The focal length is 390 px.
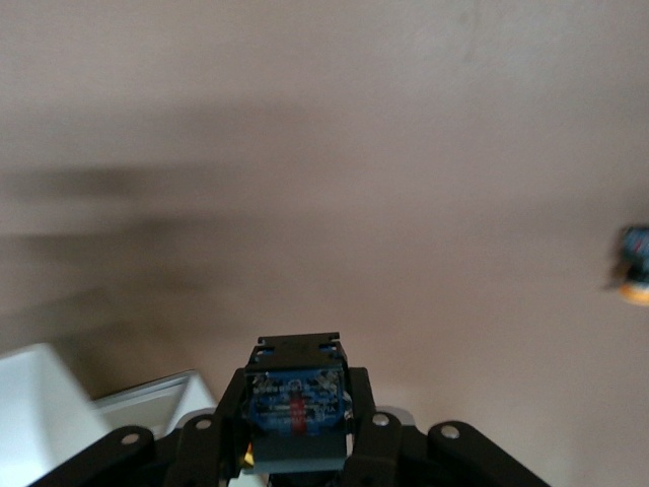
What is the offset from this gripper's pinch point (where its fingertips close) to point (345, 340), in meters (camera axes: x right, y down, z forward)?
(0.033, 0.057, 0.317)

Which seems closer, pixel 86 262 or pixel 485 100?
pixel 485 100

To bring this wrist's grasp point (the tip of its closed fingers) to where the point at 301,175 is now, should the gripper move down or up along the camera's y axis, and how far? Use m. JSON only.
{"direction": "up", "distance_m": 0.131}

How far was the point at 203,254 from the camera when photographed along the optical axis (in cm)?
43.6

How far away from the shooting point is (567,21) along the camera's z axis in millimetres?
342

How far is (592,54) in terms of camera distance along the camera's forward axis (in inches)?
13.86

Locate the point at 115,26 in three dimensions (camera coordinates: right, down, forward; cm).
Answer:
(-18.9, -19.5, 34.7)

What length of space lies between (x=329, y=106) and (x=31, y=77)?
28.0cm

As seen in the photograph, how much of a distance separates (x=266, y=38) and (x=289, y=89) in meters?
0.048

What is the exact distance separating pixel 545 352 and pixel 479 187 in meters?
0.240

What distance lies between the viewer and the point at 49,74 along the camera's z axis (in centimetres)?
36.3

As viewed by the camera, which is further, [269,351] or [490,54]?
[490,54]

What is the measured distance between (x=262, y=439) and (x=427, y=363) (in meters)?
0.403

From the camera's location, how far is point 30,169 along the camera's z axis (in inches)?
15.73

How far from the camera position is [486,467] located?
0.093m

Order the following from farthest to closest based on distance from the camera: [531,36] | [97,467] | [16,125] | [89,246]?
[89,246] → [16,125] → [531,36] → [97,467]

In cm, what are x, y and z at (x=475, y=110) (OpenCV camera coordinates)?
(14.1, -12.9, 37.2)

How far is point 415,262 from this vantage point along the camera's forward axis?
0.437m

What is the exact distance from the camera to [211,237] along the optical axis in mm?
428

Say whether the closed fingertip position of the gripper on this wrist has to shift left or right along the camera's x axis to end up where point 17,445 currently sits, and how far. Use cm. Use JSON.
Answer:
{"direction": "left", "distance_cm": 21.9}

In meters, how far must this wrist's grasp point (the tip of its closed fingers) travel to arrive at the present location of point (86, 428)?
0.263

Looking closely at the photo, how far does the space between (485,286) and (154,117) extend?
0.395m

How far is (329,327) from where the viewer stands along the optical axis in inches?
18.63

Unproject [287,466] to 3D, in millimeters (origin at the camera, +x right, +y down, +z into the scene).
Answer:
(-13, 74, 130)

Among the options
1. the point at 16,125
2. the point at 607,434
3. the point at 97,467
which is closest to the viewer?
the point at 97,467

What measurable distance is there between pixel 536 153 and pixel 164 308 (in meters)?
0.442
